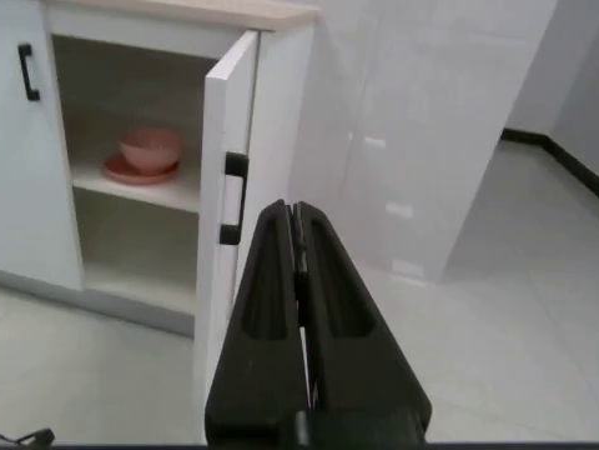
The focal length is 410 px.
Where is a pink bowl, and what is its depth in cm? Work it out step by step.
Pixel: (154, 158)
Edges: (120, 151), (180, 151)
Span in pixels = 180 - 120 = 60 px
Actual span ≈ 13.2 cm
Distance = focal length * actual span / span in pixels = 410 * 13.2 / 60 = 90.2 cm
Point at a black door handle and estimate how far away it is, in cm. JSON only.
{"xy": [25, 49], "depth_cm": 74.4}
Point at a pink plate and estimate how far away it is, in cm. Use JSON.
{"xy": [120, 170], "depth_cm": 92.8}
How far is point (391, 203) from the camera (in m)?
1.411
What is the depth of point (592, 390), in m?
1.119
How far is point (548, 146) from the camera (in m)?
2.441
